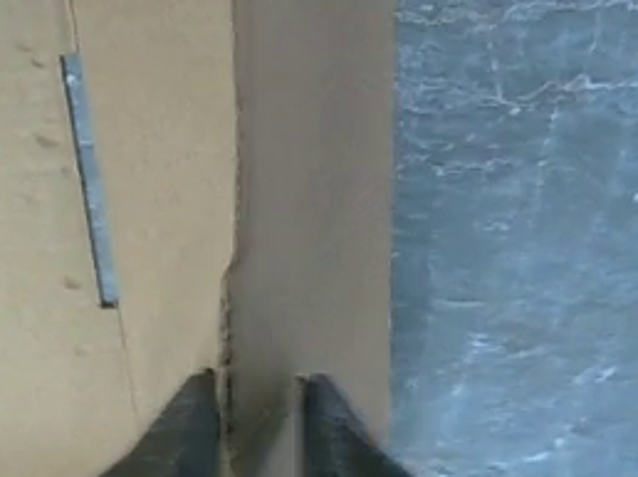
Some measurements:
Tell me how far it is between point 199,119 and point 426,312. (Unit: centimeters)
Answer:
around 8 cm
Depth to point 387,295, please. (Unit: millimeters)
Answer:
around 225 mm
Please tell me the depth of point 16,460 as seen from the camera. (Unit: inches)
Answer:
around 9 in
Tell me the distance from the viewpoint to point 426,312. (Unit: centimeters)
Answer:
around 23 cm
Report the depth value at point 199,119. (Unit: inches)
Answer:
around 7 in
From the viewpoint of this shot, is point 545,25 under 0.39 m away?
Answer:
yes
